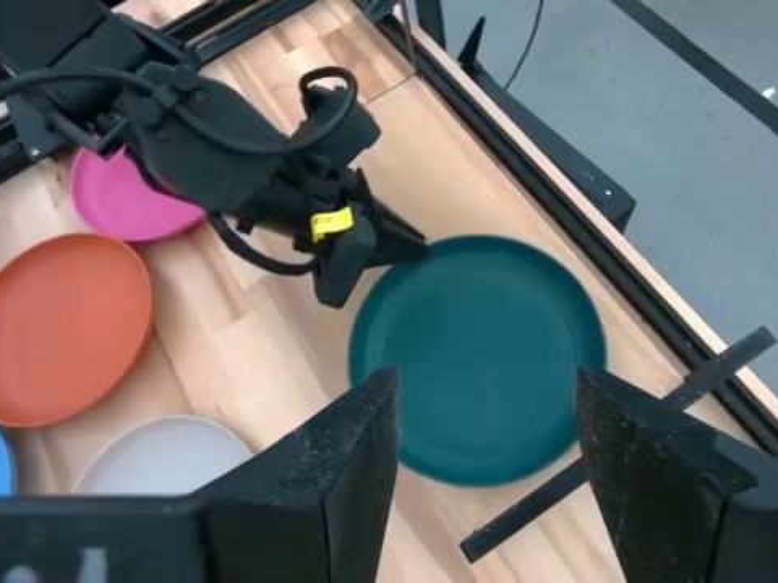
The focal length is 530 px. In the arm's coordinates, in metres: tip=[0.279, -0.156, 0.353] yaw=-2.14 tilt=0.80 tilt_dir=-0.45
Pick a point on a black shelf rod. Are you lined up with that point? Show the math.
Black shelf rod: pixel (558, 488)
Where the gripper would land if lowered straight down: (513, 500)
Error right in the picture ≈ 0.024 m
Error up in the picture ≈ -0.005 m (measured in the arm's xy plane; from this camera angle, the point appears above the landing spot)
Picture right, in the arm's axes = (cos(yaw), sin(yaw)) = (cos(-2.14), sin(-2.14)) = (-0.539, -0.842)
Picture up, in the arm's axes = (-sin(yaw), cos(yaw)) = (0.842, -0.539)
Move = error right × picture right + error up × picture up = 0.024 × (-0.539, -0.842) + (-0.005) × (0.842, -0.539) = (-0.017, -0.018) m
Goal = tip + move = (0.279, -0.156) + (-0.017, -0.018) = (0.262, -0.174) m
Length of the move = √((-0.017)² + (-0.018)²) = 0.025 m
Lined up (within 0.02 m)? 0.025 ≥ 0.02, so no
